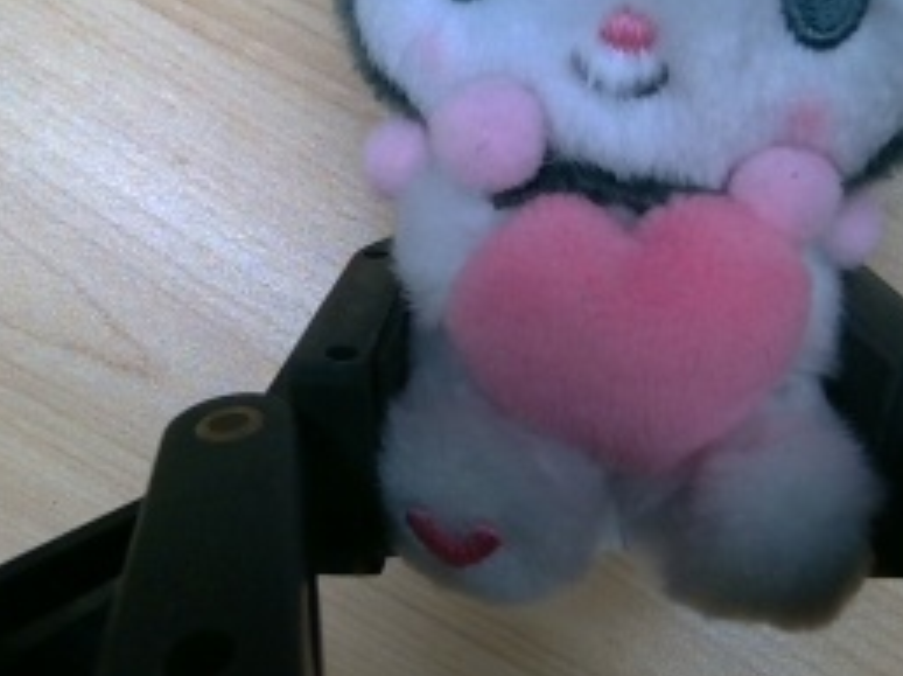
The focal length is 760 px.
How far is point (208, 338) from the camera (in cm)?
11.8
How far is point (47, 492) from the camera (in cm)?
12.3
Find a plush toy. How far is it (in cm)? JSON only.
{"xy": [677, 29], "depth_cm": 6.7}
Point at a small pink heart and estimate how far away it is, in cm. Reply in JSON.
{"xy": [624, 327], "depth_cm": 6.9}
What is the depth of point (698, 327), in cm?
6.8
